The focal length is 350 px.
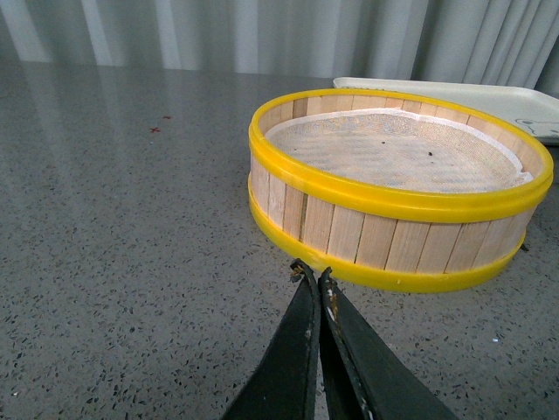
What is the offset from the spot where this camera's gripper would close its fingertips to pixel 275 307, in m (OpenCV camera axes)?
(-0.011, 0.030, 0.094)

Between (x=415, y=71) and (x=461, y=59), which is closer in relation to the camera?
(x=461, y=59)

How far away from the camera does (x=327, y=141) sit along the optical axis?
0.334 m

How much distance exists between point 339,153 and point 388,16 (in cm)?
48.8

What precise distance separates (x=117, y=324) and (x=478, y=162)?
0.305m

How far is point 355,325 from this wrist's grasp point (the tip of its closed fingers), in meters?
0.026

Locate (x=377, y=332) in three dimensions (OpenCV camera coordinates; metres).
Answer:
(0.053, 0.063, 0.186)

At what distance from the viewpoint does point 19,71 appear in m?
0.637

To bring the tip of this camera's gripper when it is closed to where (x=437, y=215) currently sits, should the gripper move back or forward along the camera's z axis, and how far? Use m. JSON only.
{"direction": "forward", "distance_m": 0.077}

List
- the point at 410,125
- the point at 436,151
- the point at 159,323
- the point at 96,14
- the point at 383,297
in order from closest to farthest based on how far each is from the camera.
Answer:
the point at 159,323 < the point at 383,297 < the point at 436,151 < the point at 410,125 < the point at 96,14

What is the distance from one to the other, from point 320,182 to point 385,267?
6.2cm

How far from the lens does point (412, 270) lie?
201mm

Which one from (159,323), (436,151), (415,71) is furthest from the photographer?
(415,71)

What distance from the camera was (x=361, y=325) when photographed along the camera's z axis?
77mm

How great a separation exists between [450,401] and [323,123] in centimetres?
26.7

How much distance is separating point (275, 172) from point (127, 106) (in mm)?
368

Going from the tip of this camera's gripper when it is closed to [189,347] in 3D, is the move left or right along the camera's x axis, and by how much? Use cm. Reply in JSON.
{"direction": "left", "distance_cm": 5.3}

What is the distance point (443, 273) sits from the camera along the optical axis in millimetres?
203

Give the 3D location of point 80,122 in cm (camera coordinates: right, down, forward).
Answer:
(-24.4, -11.3, 42.5)

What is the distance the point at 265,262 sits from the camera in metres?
0.227

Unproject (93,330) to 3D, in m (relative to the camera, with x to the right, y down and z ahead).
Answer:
(-0.095, 0.059, 0.178)

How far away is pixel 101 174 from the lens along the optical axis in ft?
1.038

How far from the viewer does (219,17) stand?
2.211 ft

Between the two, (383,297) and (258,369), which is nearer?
(258,369)

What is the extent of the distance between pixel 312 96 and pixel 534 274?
234 millimetres

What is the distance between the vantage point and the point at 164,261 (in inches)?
8.79

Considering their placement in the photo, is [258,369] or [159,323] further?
[159,323]
